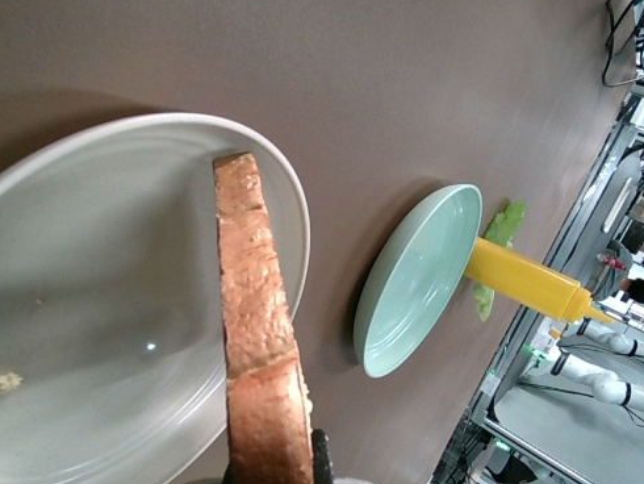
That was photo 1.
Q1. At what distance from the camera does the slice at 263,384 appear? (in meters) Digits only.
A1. 0.120

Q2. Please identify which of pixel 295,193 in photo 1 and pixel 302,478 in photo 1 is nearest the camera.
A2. pixel 302,478 in photo 1

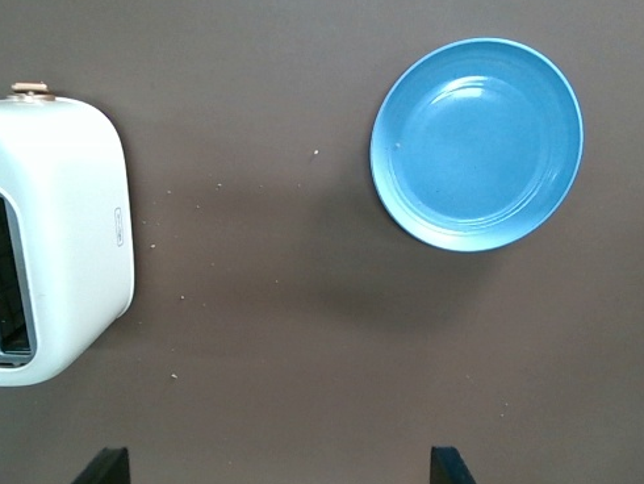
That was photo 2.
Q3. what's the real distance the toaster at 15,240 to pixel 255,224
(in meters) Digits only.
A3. 0.226

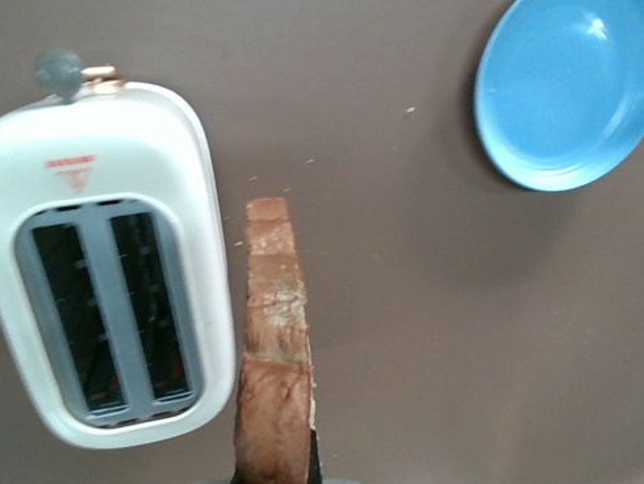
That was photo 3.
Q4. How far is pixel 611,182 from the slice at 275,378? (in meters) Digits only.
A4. 0.550

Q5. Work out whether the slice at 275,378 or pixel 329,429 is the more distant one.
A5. pixel 329,429

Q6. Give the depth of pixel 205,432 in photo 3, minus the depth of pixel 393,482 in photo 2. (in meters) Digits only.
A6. -0.090

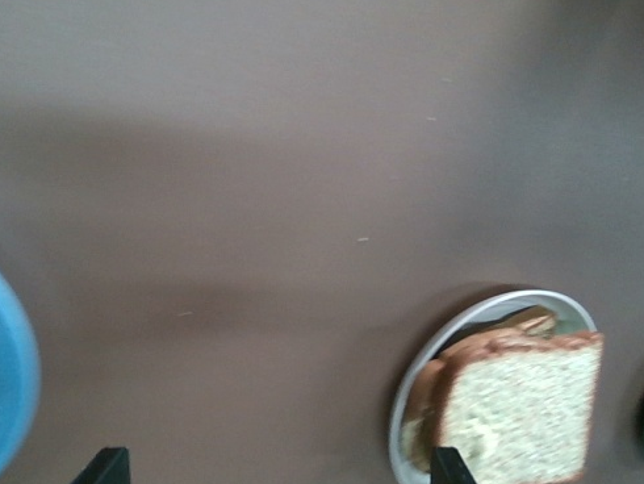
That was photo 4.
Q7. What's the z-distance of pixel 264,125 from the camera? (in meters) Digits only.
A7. 0.288

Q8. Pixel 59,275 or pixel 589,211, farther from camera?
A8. pixel 589,211

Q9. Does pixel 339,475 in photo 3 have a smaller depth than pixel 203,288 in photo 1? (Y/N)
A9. N.

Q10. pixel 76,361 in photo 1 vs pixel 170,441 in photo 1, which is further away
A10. pixel 170,441 in photo 1

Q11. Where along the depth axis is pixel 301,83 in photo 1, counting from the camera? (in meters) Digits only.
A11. 0.255

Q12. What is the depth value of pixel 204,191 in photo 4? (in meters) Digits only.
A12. 0.286

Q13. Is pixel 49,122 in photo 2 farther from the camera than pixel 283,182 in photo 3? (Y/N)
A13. N.

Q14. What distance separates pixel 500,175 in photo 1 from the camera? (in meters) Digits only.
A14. 0.612

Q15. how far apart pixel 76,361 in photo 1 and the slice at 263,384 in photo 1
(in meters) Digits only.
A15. 0.123

